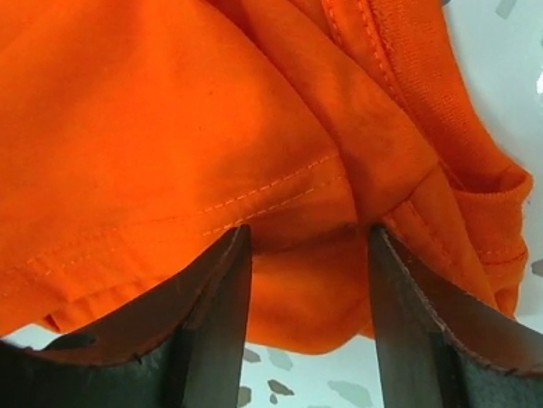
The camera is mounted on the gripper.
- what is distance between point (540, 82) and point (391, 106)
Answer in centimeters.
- About 3.8 cm
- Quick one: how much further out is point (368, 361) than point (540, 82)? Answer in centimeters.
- About 5.8 cm
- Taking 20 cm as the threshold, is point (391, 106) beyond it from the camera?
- Nope
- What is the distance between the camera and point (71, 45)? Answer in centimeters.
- About 15.5 cm
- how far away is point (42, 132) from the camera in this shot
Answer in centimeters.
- About 17.3 cm
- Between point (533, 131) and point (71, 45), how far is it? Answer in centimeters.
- About 12.8 cm
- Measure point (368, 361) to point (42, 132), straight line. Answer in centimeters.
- About 13.0 cm
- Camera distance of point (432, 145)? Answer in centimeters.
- About 14.3 cm
